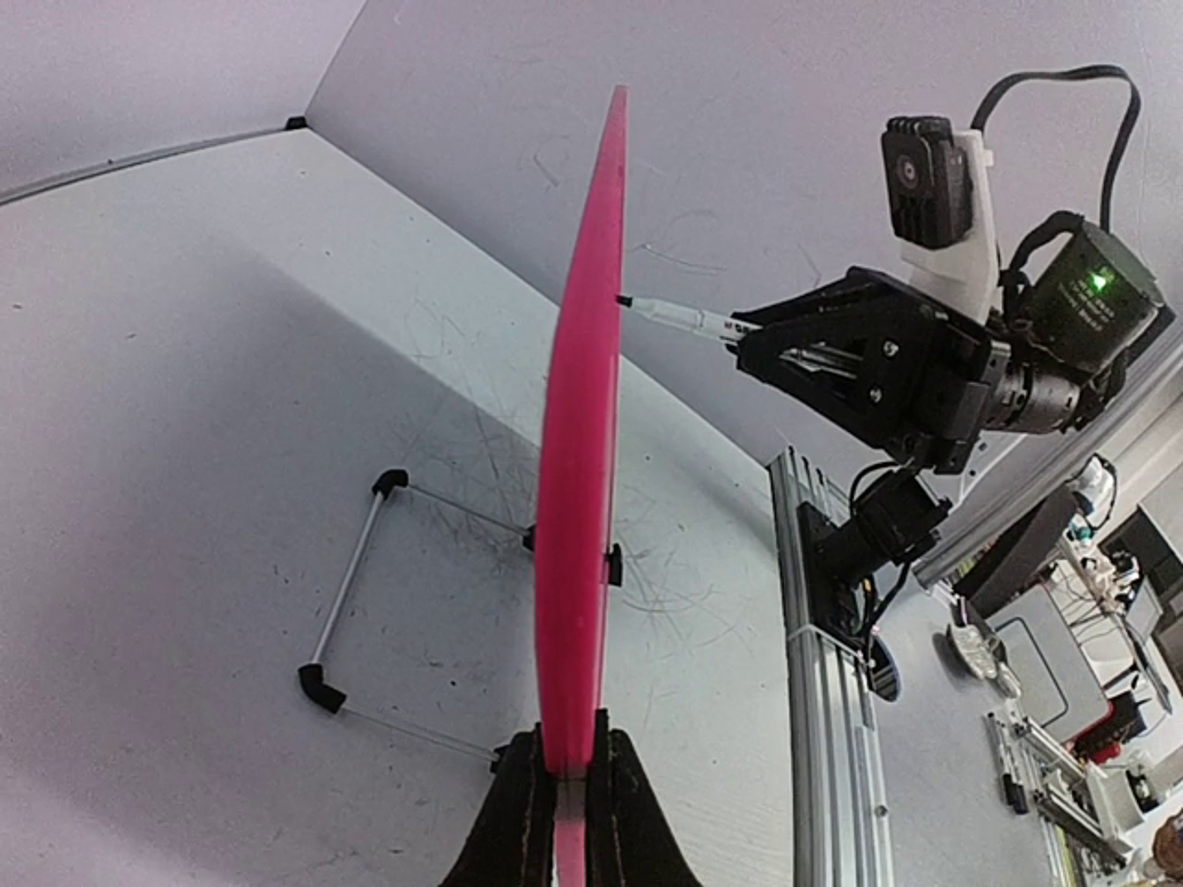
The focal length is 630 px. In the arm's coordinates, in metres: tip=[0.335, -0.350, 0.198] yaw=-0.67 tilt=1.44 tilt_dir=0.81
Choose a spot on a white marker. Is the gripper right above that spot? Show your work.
White marker: at (708, 324)
Spot straight below the gripper: below the image
Gap right in the image ≈ 0.046 m
Gap up in the image ≈ 0.174 m
Image right, in the arm's axes = (cos(yaw), sin(yaw)) = (cos(-0.67), sin(-0.67)) = (0.784, -0.621)
Image up, in the arm's axes = (-sin(yaw), cos(yaw)) = (0.621, 0.784)
Move = gap right × image right + gap up × image up = 0.046 × (0.784, -0.621) + 0.174 × (0.621, 0.784) = (0.144, 0.108) m
Target = tip + move = (0.335, -0.350) + (0.144, 0.108) = (0.479, -0.242) m
Distance to move = √(0.144² + 0.108²) = 0.180 m
Lined up (within 0.02 m)? 0.180 ≥ 0.02, so no
